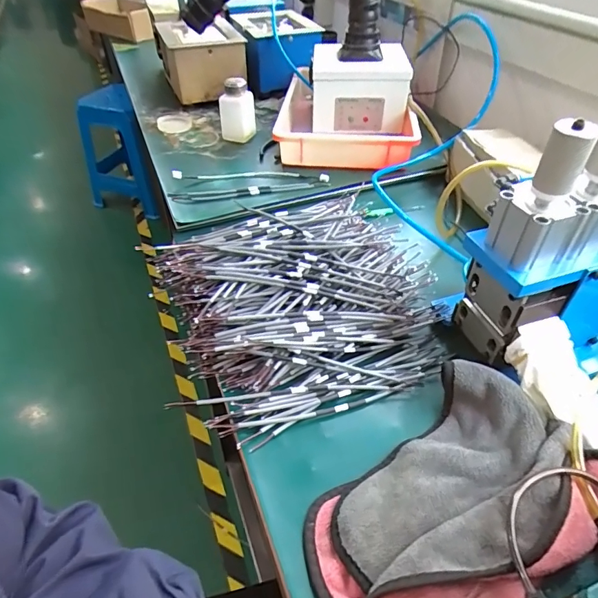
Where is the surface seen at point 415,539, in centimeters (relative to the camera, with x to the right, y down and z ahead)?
(8.6, 17.8, 32.1)

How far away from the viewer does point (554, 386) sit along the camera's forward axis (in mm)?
434

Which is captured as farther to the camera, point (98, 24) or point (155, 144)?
point (98, 24)

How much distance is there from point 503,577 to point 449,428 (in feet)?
0.45

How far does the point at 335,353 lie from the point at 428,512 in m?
0.18

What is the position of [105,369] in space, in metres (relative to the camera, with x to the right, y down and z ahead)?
(-0.754, 0.275, 1.688)

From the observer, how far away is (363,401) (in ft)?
1.48

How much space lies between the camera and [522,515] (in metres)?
0.33

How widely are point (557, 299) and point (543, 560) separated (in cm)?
21.9

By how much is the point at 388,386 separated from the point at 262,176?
17.10 inches

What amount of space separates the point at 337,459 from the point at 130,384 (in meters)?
1.42

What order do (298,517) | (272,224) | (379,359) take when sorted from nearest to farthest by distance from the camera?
(298,517) → (379,359) → (272,224)

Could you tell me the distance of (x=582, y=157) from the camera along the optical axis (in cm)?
32.6

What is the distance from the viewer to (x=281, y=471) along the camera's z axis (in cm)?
39.8

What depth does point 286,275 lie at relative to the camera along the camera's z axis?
0.49 meters

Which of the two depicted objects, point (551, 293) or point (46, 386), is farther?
point (46, 386)

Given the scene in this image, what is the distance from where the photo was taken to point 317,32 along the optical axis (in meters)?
0.98

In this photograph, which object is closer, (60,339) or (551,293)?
(551,293)

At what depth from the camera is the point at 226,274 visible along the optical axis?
482mm

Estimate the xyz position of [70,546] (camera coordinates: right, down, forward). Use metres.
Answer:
(-0.178, 0.193, 0.336)

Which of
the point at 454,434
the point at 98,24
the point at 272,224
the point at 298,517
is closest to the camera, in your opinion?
the point at 298,517

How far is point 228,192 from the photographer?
0.70 meters

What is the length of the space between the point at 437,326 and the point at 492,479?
196 mm
